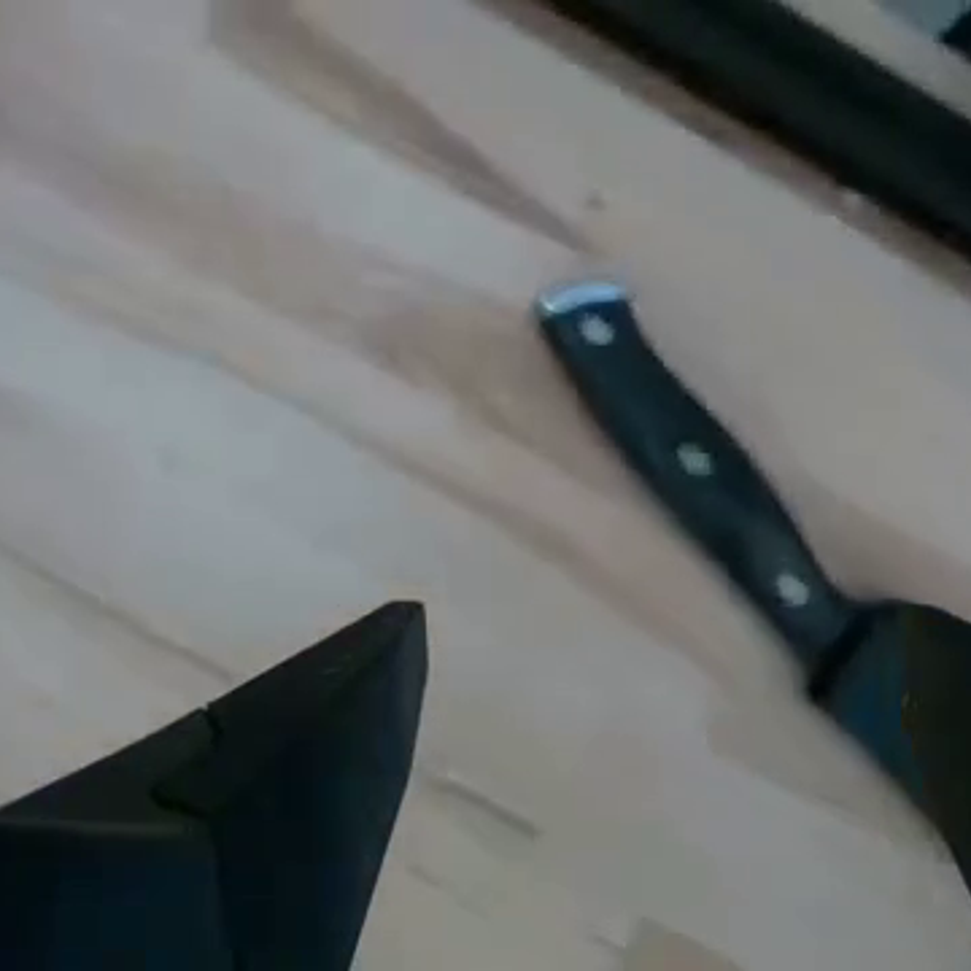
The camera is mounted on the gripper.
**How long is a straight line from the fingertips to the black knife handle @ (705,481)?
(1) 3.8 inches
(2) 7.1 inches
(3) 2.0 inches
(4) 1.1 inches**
1

